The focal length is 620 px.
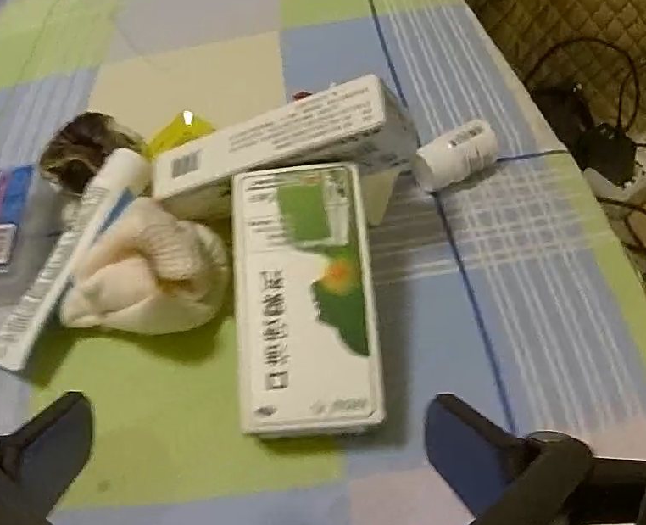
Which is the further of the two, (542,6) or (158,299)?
(542,6)

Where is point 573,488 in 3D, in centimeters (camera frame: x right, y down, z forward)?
(3.5, 3.1, 7.8)

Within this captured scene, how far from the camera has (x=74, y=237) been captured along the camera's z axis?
0.32 metres

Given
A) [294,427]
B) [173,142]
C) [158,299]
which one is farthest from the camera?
[173,142]

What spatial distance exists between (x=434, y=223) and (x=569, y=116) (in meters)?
0.54

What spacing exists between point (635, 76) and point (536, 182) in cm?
56.2

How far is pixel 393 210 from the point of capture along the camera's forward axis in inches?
13.64

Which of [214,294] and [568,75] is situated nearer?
[214,294]

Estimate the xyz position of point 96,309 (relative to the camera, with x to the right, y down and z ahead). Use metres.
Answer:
(-0.104, 0.022, 0.280)

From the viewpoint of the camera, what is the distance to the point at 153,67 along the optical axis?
45.6 cm

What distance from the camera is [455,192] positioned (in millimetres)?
352

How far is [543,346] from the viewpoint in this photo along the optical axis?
0.937 ft

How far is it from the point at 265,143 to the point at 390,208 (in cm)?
9.5

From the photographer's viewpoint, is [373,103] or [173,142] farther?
[173,142]

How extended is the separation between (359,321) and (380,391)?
0.096 ft

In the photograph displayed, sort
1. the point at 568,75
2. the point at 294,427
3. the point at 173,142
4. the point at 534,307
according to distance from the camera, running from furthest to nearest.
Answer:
the point at 568,75 > the point at 173,142 > the point at 534,307 > the point at 294,427

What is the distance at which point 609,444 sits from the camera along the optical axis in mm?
250

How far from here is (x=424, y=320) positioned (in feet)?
0.99

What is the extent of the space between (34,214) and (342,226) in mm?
188

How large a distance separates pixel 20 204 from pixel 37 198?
0.051 feet

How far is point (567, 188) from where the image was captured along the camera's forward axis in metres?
0.35

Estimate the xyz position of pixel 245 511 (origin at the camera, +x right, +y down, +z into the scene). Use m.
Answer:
(-0.030, 0.103, 0.248)

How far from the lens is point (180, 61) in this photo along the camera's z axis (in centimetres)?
45.7
